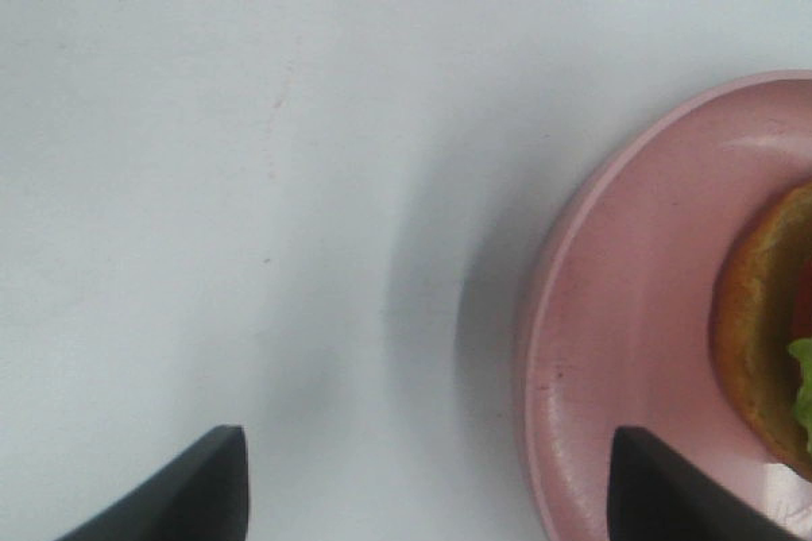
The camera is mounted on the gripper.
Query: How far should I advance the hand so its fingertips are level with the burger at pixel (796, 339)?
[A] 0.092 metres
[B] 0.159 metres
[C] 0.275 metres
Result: A
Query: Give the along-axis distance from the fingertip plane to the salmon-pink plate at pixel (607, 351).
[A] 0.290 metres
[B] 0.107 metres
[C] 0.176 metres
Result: B
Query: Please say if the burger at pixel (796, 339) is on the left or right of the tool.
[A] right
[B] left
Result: A
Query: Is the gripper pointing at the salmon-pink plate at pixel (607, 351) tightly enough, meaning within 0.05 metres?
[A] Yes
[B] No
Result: B
